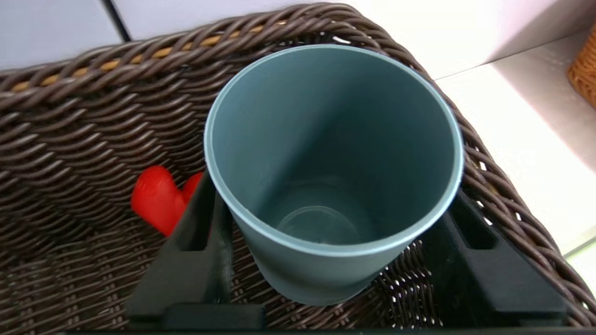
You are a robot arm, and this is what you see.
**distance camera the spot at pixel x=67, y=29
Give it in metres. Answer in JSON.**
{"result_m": 0.106}

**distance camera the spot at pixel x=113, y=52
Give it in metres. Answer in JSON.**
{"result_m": 0.114}

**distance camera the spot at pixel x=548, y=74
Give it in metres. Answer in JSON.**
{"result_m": 0.296}

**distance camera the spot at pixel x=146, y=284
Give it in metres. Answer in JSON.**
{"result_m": 0.073}

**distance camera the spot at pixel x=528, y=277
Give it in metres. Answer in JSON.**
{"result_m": 0.075}

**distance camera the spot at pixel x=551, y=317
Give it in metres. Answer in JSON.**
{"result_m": 0.068}

